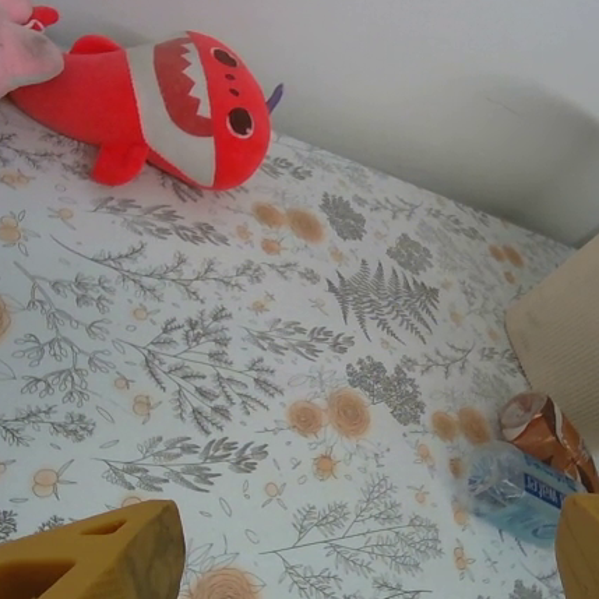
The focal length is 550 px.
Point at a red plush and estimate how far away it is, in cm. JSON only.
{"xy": [176, 104], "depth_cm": 39.7}
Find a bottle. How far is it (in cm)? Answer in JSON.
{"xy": [506, 486], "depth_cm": 42.8}
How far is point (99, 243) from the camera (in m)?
0.386
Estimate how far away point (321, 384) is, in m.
0.441
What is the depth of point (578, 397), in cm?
57.7
